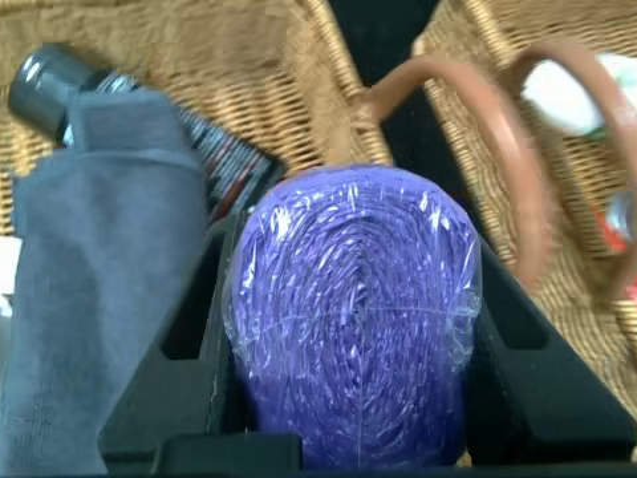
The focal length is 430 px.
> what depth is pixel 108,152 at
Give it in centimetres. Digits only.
18.5
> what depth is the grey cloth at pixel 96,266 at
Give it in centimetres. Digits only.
17.5
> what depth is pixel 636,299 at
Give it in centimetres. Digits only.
19.5
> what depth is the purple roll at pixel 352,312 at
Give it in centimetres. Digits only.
7.6
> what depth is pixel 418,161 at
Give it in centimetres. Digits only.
27.8
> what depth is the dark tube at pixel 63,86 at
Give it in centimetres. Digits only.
19.2
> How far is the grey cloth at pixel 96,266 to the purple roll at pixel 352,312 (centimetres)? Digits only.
14.1
